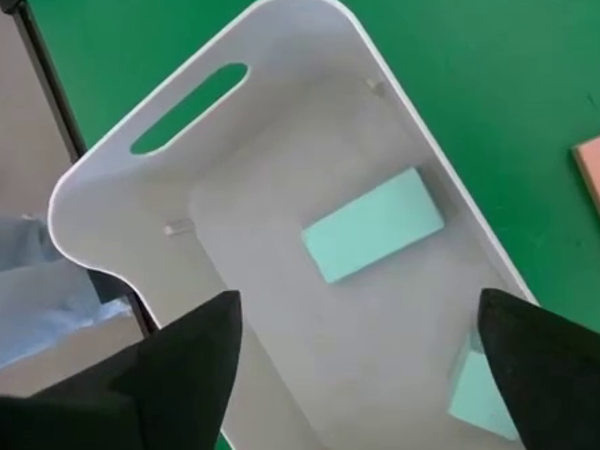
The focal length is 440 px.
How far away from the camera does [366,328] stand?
0.22 metres

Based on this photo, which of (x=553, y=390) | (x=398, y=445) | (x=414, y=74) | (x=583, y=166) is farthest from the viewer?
(x=398, y=445)

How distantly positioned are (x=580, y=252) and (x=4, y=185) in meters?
1.57

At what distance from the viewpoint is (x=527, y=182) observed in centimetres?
18.4

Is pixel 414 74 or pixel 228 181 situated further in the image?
pixel 228 181

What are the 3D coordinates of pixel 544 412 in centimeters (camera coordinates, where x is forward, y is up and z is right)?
(7.8, -3.5, 4.5)

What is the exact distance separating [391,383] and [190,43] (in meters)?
0.21

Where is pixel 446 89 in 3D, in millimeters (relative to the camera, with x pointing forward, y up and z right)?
(191, 60, 65)

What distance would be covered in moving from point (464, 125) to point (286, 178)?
0.09 m

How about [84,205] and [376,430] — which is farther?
[376,430]

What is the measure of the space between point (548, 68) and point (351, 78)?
0.274ft

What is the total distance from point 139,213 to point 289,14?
126mm

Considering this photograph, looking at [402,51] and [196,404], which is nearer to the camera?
[196,404]

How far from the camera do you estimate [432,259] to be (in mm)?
203

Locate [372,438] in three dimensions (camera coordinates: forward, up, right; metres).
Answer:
(0.227, -0.114, 0.039)

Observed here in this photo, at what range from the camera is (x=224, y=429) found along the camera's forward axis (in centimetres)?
19.3

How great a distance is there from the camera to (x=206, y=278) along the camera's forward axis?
9.27 inches

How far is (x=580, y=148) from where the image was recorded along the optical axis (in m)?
0.16

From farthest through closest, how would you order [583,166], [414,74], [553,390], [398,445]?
[398,445] > [414,74] > [583,166] > [553,390]

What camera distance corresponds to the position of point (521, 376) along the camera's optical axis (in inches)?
3.32

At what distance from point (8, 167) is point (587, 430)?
1591mm

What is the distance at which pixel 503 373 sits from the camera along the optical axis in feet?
0.30

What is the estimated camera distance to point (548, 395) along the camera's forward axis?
0.251 ft
